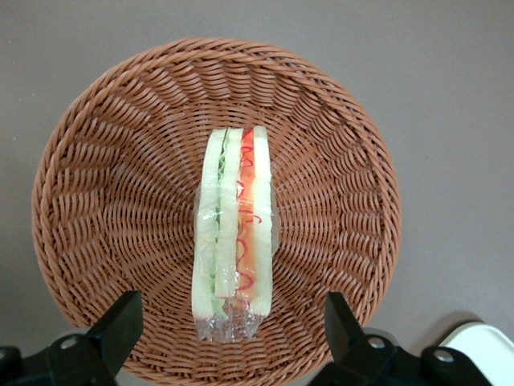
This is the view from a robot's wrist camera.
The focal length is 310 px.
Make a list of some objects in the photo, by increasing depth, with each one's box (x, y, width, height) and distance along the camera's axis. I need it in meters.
- wrapped sandwich: [192, 126, 86, 216]; 0.202 m
- brown wicker basket: [32, 39, 369, 346]; 0.281 m
- white plastic object: [441, 322, 73, 64]; 0.338 m

